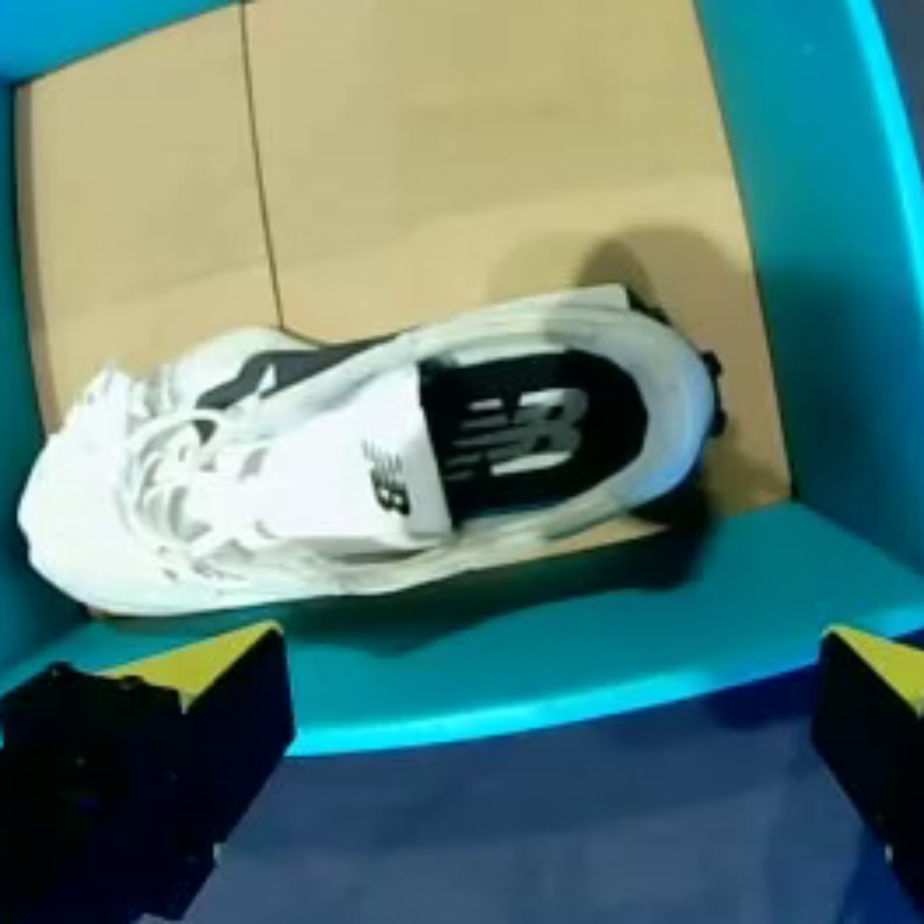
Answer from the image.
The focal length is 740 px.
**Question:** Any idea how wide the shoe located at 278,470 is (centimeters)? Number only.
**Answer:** 7.9

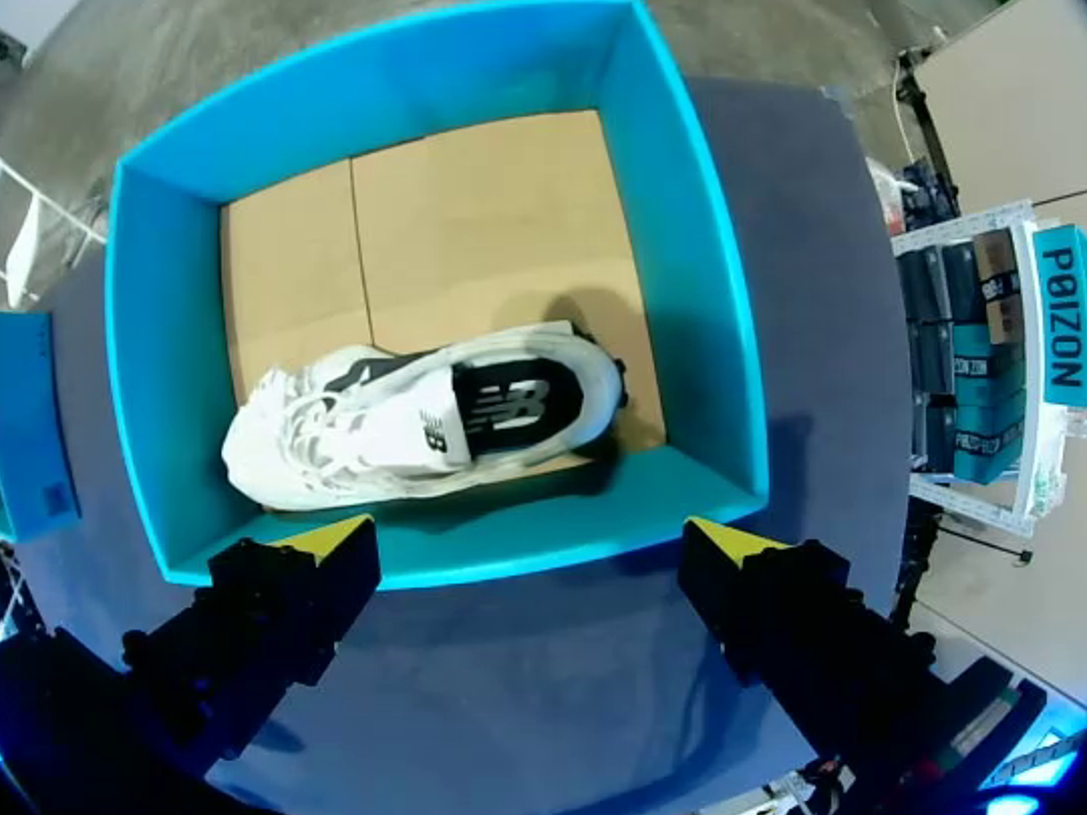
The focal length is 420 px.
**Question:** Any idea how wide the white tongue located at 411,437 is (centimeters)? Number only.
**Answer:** 4.5

